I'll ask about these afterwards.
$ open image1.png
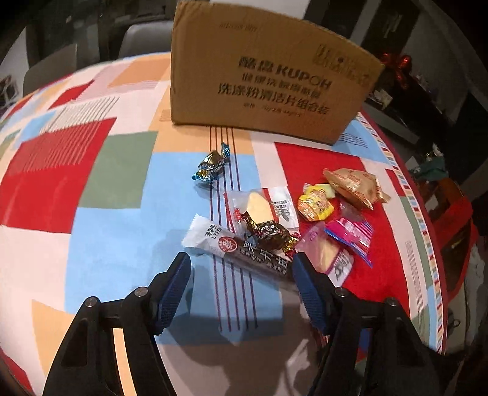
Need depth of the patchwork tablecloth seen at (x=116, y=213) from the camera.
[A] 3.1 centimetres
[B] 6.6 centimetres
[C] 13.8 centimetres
[C] 13.8 centimetres
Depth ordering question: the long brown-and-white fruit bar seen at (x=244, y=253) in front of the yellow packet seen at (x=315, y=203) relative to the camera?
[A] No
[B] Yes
[B] Yes
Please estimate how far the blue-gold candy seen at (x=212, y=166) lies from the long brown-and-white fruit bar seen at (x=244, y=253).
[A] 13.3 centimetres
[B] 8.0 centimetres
[B] 8.0 centimetres
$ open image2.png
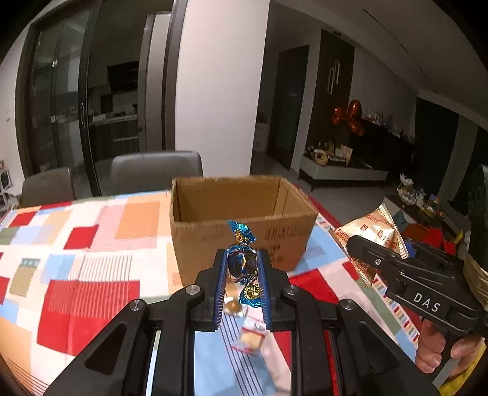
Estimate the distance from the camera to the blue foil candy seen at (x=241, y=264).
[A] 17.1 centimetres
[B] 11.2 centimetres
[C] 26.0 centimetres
[B] 11.2 centimetres
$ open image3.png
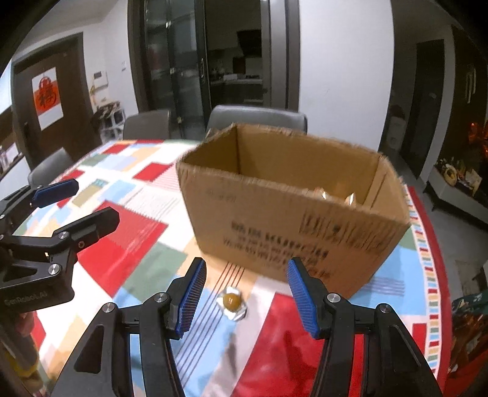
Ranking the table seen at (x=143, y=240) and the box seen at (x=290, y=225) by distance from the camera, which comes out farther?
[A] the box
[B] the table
[B] the table
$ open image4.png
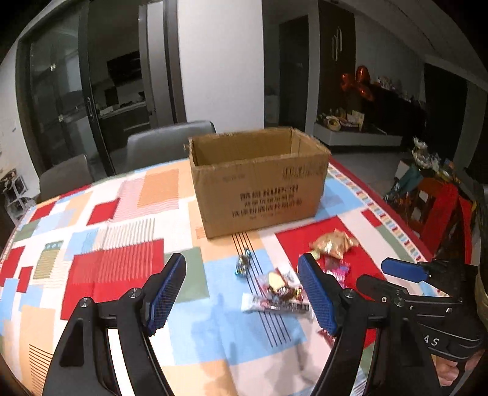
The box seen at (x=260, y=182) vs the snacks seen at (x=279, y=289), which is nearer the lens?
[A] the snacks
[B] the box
[A] the snacks
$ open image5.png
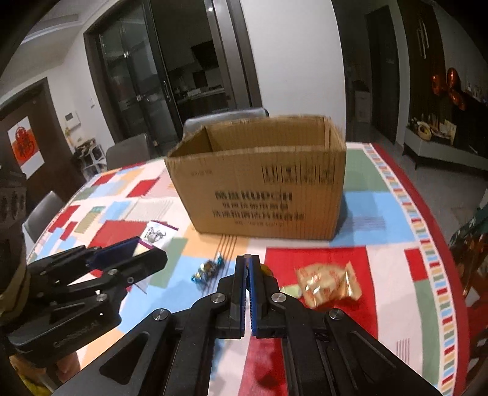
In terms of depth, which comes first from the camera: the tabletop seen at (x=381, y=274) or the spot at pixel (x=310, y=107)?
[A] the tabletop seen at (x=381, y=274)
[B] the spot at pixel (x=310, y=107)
[A] the tabletop seen at (x=381, y=274)
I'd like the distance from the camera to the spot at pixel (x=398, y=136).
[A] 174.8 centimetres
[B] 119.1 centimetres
[A] 174.8 centimetres
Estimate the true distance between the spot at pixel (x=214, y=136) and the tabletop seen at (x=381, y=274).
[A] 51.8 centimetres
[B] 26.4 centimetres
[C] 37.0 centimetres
[C] 37.0 centimetres
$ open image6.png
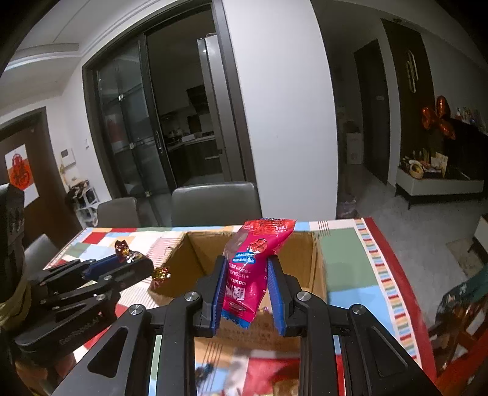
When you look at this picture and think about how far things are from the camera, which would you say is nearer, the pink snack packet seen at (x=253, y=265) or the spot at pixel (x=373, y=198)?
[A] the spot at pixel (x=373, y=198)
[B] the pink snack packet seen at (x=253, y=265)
[B] the pink snack packet seen at (x=253, y=265)
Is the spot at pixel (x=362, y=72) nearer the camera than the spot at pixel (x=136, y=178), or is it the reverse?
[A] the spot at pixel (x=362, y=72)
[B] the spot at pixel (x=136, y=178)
[B] the spot at pixel (x=136, y=178)
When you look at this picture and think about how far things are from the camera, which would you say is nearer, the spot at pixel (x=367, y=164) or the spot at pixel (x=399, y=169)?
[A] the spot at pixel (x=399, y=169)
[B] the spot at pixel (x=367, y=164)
[A] the spot at pixel (x=399, y=169)
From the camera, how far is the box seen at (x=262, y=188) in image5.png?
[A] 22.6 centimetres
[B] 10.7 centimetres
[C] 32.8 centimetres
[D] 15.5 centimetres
[A] 22.6 centimetres
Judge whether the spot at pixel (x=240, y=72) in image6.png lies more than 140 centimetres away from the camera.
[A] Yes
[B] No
[B] No
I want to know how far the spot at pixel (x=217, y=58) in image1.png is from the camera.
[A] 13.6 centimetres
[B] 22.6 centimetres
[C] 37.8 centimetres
[A] 13.6 centimetres
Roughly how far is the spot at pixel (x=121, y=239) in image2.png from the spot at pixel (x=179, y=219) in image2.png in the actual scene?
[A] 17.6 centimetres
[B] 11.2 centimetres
[A] 17.6 centimetres
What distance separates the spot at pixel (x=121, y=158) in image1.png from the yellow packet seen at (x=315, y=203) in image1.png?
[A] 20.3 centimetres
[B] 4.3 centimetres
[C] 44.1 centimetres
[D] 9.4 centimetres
[A] 20.3 centimetres
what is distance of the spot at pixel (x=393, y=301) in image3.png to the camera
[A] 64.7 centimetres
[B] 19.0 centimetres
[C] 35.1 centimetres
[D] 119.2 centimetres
[B] 19.0 centimetres
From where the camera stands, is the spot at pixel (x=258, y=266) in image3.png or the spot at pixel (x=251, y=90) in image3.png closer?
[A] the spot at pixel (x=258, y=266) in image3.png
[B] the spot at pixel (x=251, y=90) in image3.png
[A] the spot at pixel (x=258, y=266) in image3.png
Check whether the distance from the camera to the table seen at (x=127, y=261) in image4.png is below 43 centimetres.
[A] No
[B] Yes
[B] Yes
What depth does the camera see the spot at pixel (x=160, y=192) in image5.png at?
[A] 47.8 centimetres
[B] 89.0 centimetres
[A] 47.8 centimetres
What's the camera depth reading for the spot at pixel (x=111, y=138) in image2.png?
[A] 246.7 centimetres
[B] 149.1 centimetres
[A] 246.7 centimetres
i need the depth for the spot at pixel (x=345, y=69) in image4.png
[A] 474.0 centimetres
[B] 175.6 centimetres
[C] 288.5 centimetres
[B] 175.6 centimetres
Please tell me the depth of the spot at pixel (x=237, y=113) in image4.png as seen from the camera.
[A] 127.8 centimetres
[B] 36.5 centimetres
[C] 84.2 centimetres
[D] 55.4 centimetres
[A] 127.8 centimetres
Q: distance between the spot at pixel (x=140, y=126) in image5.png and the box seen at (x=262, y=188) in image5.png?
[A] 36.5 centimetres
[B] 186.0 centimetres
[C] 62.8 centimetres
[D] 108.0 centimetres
[B] 186.0 centimetres
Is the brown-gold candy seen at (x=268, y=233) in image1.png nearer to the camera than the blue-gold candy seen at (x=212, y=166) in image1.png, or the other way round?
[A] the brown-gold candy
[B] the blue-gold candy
[A] the brown-gold candy
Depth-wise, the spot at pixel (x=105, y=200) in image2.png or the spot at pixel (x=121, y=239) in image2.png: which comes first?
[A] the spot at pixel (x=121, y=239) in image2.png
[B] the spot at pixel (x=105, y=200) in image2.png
[A] the spot at pixel (x=121, y=239) in image2.png
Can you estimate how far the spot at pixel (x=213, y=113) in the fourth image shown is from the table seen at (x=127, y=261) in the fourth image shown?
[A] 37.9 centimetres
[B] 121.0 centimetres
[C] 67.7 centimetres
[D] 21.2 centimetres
[B] 121.0 centimetres
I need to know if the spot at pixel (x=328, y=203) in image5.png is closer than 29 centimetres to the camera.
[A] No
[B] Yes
[B] Yes
